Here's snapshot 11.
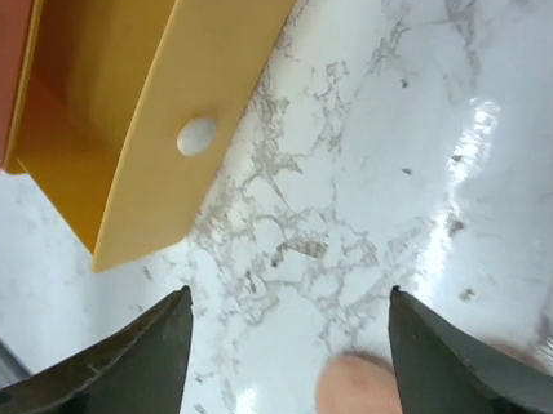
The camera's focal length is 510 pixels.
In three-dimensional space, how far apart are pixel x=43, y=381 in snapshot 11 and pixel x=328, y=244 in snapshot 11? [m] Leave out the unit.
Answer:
0.186
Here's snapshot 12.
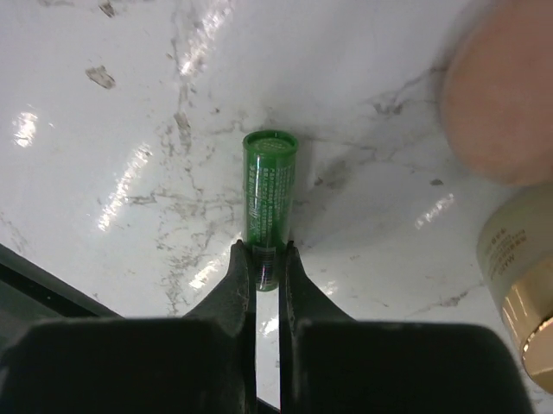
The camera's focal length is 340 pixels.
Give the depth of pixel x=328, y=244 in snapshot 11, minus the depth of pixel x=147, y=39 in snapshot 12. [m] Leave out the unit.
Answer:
0.144
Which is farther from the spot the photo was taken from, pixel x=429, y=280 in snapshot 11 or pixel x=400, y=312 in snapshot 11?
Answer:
pixel x=429, y=280 in snapshot 11
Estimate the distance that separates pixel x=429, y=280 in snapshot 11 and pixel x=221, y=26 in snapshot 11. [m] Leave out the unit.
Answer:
0.142
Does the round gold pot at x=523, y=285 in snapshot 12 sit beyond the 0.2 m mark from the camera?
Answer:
no
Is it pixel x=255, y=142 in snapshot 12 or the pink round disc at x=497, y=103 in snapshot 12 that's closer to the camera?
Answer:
pink round disc at x=497, y=103 in snapshot 12
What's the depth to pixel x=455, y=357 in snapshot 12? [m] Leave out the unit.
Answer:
0.032
